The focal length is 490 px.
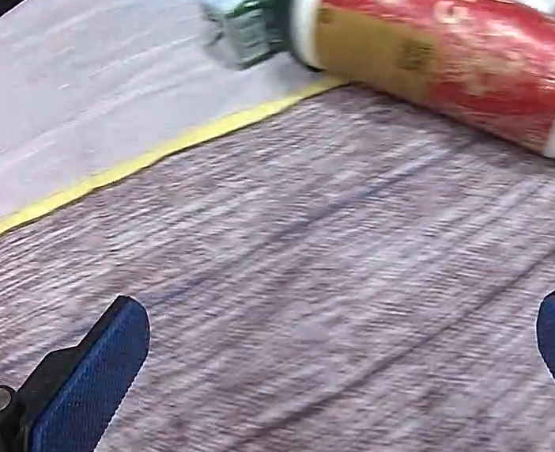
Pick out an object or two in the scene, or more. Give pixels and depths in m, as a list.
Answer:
- small green carton (242,20): 0.284 m
- round purple table (264,302): 0.203 m

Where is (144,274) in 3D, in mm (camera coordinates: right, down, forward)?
(-62, 23, 220)

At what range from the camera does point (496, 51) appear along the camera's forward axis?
19.5 centimetres

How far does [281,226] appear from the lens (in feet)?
0.745

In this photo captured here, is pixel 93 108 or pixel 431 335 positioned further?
pixel 93 108

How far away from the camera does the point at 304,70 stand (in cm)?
30.2

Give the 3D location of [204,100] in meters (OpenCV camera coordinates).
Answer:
(-0.047, -0.077, 0.297)

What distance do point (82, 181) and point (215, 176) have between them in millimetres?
81

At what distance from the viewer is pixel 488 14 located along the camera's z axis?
0.198m

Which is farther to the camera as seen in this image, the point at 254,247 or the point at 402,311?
the point at 254,247

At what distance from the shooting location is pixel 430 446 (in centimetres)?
15.5

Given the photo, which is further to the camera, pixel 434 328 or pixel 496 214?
pixel 496 214

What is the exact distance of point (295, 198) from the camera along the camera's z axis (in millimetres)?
237

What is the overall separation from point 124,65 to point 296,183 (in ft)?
0.608

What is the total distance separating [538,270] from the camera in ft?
0.623

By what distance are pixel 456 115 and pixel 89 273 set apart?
199mm

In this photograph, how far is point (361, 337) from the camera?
0.187 metres

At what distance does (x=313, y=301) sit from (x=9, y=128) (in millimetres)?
256
